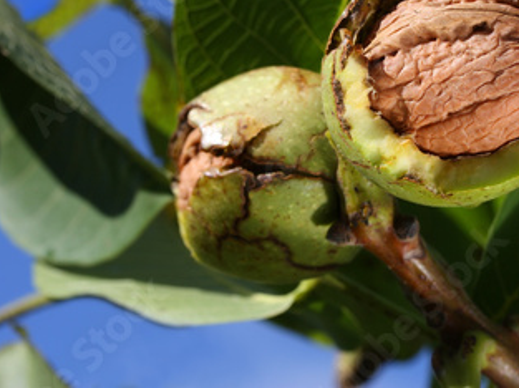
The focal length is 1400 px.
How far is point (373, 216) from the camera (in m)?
0.239
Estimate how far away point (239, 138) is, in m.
0.246
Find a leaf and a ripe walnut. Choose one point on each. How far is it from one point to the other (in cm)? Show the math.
Leaf: pixel (164, 282), depth ≈ 30.2 cm
Ripe walnut: pixel (460, 77), depth ≈ 22.7 cm
Gap across the image ≈ 7.2 cm
Depth gap = 30.2 − 22.7 = 7.5 cm
Distance = √(gap across the image² + depth gap²) = √(7.2² + 7.5²) = 10.4 cm
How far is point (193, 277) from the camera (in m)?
0.303
